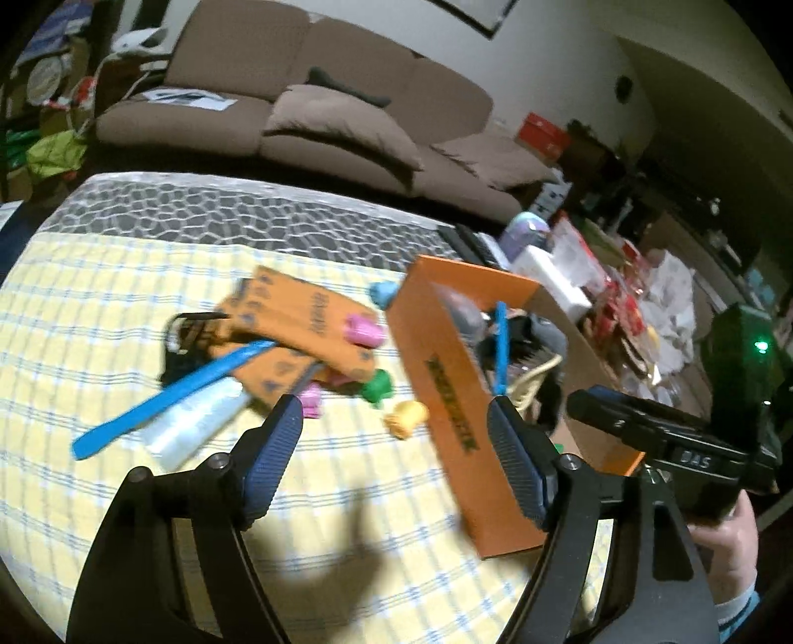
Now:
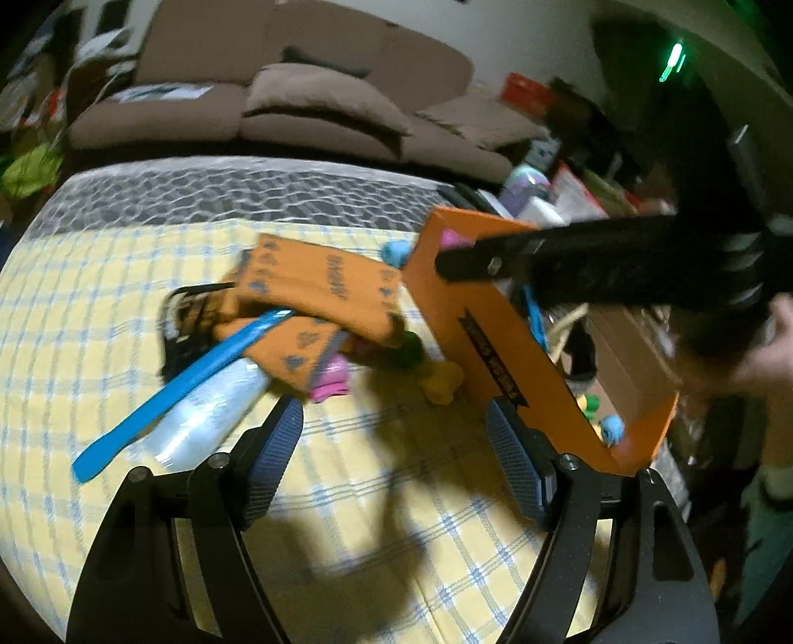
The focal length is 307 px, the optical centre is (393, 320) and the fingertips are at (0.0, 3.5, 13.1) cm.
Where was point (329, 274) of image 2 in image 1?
[312, 311]
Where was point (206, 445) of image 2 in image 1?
[192, 445]
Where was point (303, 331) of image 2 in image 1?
[282, 360]
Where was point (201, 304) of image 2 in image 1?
[200, 326]
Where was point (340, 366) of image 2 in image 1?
[313, 393]
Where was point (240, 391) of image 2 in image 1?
[224, 404]
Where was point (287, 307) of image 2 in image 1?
[271, 339]
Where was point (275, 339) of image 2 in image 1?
[258, 365]
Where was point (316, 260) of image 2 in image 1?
[303, 297]
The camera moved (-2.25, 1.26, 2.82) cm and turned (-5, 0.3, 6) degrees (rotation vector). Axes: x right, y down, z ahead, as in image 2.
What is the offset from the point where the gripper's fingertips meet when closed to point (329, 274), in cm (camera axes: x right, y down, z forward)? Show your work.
Match in image 1: (312, 311)
Lens distortion: small
With the camera's turn undone = (312, 311) rotated by (5, -0.3, -6) degrees = (308, 293)
Disparity in x = 308 − 329 = -21 px
Pixels from centre = 308 − 393 = -85 px
Depth = (focal length × move right − pixels from centre × move ahead) / disparity = (307 × (-2.25) − (-85) × 2.82) / (-21) = (-690.75 − (-239.7)) / (-21) = -451.05 / (-21) = 21.5 cm
Right of the camera = (x − centre x) × depth / focal length = (329 − 393) × 21.5 / 307 = -4.5 cm
Down from the camera = (y − centre y) × depth / focal length = (274 − 320) × 21.5 / 307 = -3.2 cm
From the fingertips = (right, down, depth) − fingertips = (-4.5, -3.2, 21.5) − (0.0, 3.5, 13.1) = (-4.5, -6.7, 8.4) cm
Would the fingertips close on that exact spot? no
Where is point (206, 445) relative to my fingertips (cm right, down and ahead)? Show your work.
Match in image 1: (192, 445)
Lens distortion: too large to triangulate
Depth ≈ 13.7 cm
Right of the camera ≈ -10.4 cm
Down from the camera ≈ 7.0 cm
From the fingertips = (right, down, depth) − fingertips = (-10.4, 7.0, 13.7) − (0.0, 3.5, 13.1) = (-10.4, 3.5, 0.6) cm
Would the fingertips close on that exact spot? no
